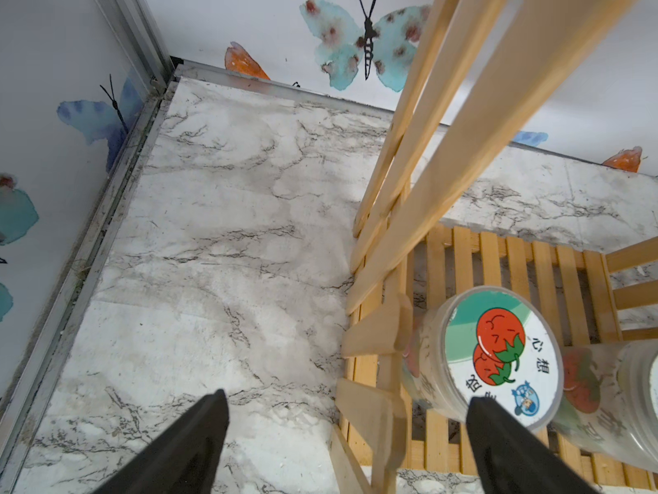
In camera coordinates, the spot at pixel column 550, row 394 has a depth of 155 millimetres.
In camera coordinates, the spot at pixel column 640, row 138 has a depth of 344 millimetres.
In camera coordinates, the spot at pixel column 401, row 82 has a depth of 342 millimetres.
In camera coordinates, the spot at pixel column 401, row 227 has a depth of 114 millimetres.
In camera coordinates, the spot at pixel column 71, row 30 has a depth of 291 millimetres.
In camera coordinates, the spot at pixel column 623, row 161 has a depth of 377 millimetres.
